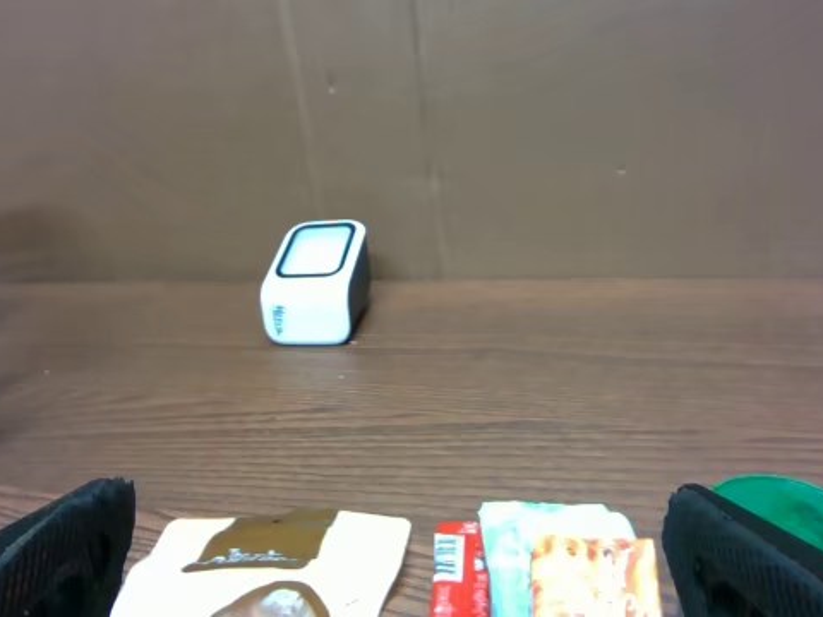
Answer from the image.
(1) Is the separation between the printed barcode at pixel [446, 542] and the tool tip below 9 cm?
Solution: No.
